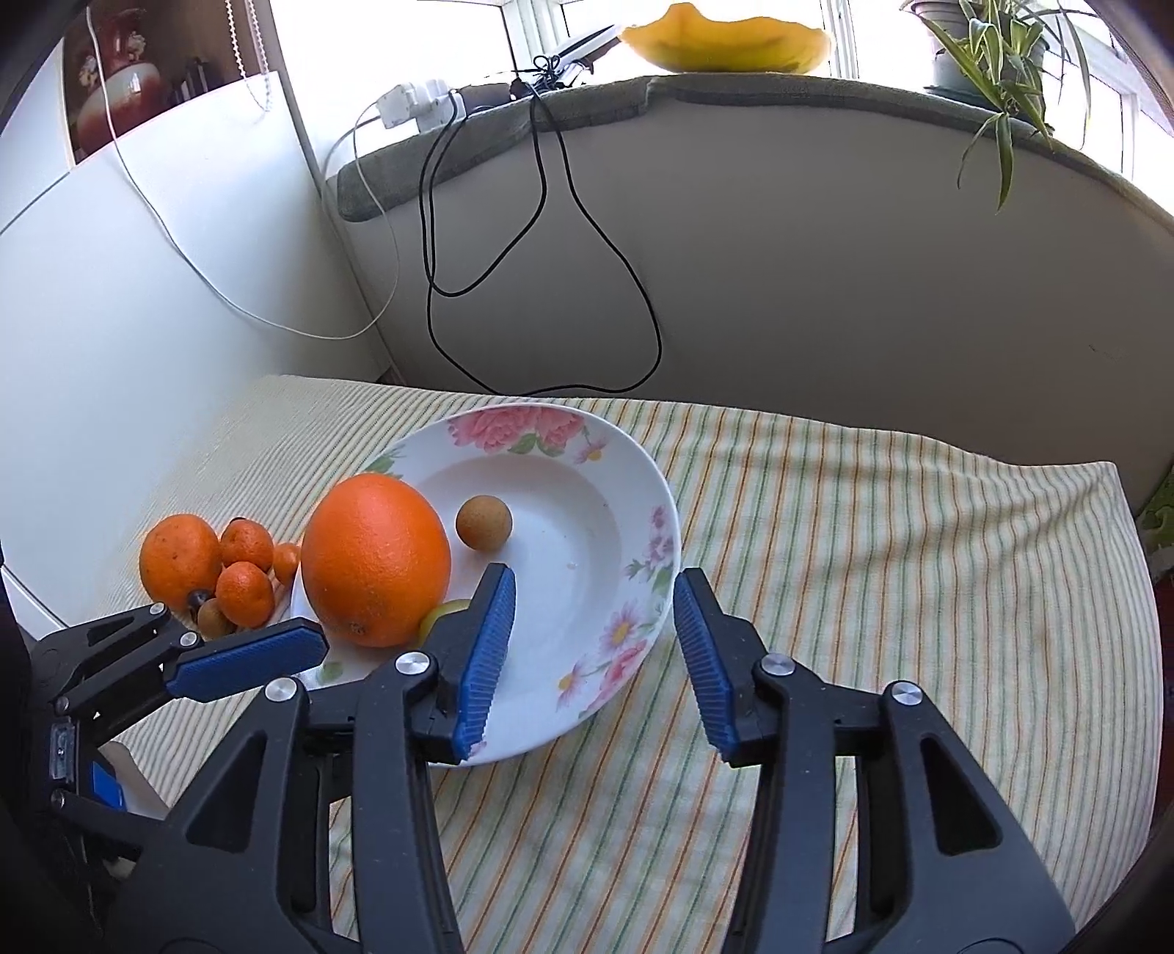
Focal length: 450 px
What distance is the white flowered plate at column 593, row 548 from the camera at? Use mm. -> Approximately 191 millimetres
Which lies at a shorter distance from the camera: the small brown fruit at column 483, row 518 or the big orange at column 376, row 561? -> The big orange
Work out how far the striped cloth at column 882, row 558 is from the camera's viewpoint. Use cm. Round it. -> Approximately 16 centimetres
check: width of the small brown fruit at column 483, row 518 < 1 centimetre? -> No
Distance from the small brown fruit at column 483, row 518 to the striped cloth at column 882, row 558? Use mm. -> Approximately 177 millimetres
